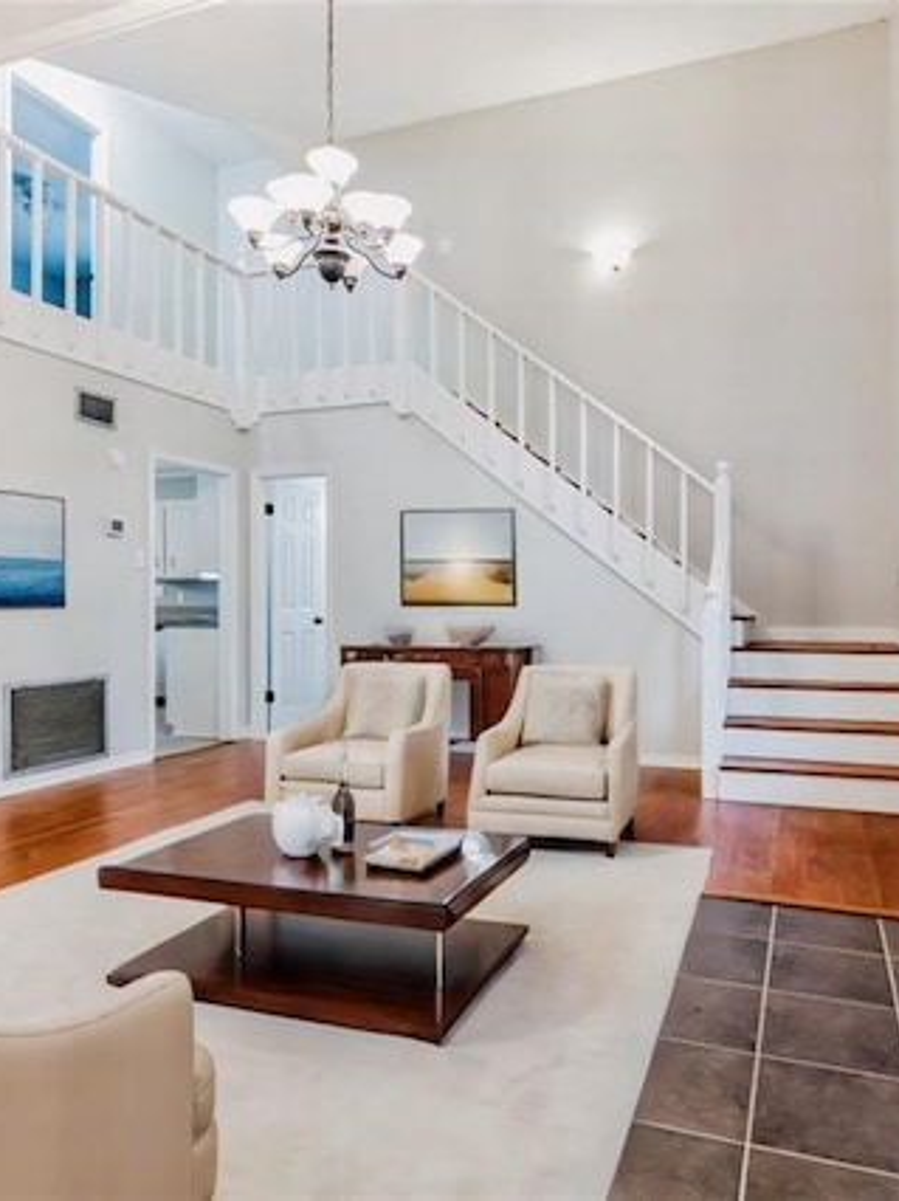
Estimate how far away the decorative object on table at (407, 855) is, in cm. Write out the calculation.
Opposite edges: (367, 852), (459, 852)
Actual size ≈ 29.0 cm
Size in the image = 459 - 367 = 92 px
Focal length ≈ 840 px
Distance from the camera = focal length * actual size / size in the image = 840 * 29.0 / 92 = 264.8 cm
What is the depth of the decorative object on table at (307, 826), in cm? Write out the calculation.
Opposite edges: (270, 823), (343, 823)
Actual size ≈ 23.2 cm
Size in the image = 343 - 270 = 73 px
Distance from the camera = focal length * actual size / size in the image = 840 * 23.2 / 73 = 267.0 cm
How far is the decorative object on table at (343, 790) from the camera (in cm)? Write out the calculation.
Opposite edges: (344, 740), (351, 854)
Actual size ≈ 38.7 cm
Size in the image = sqrt((351 - 344)^2 + (854 - 740)^2) = 114 px
Distance from the camera = focal length * actual size / size in the image = 840 * 38.7 / 114 = 285.2 cm
